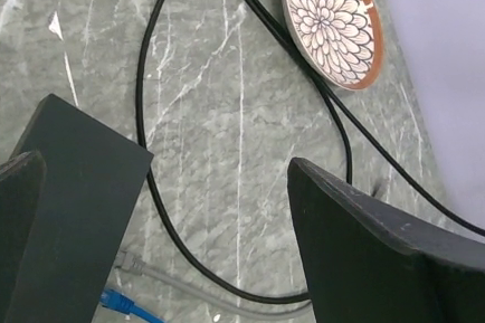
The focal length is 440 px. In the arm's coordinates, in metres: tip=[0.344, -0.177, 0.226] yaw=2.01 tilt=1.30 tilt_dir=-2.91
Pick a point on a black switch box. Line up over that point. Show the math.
Black switch box: pixel (98, 169)
Spot straight below the gripper: (0, 218)
Gap right in the picture ≈ 0.060 m
Gap up in the picture ≈ 0.039 m
Picture right, in the arm's axes = (cos(yaw), sin(yaw)) = (cos(2.01), sin(2.01)) = (-0.425, 0.905)
Picture up, in the arm's axes = (-sin(yaw), cos(yaw)) = (-0.905, -0.425)
Move = gap right × picture right + gap up × picture up = 0.060 × (-0.425, 0.905) + 0.039 × (-0.905, -0.425) = (-0.061, 0.038) m
New position = tip + move = (0.344, -0.177) + (-0.061, 0.038) = (0.283, -0.139) m
Length of the move = √((-0.061)² + 0.038²) = 0.072 m
Already lined up (within 0.02 m)? 0.072 ≥ 0.02, so no
